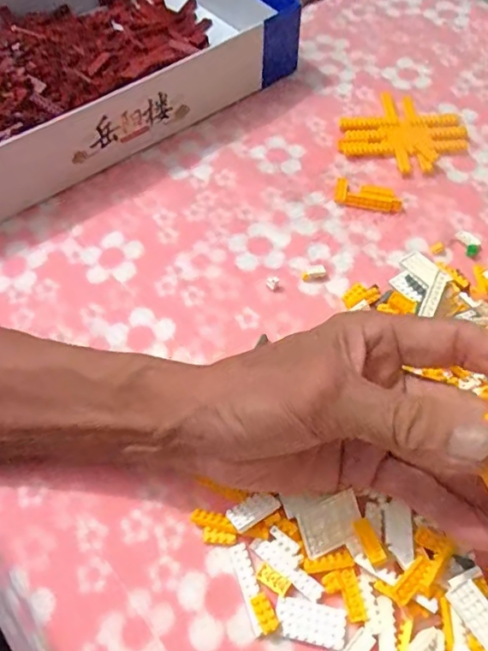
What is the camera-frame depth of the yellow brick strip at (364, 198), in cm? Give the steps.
Opposite edges: (334, 189), (402, 204)
Actual size parallel to the image plane ≈ 5.0 cm
Size in the image = √((402 - 334)² + (204 - 189)²) = 70 px
Focal length ≈ 520 px
Depth = focal length × actual size / size in the image = 520 × 5.0 / 70 = 37.1 cm
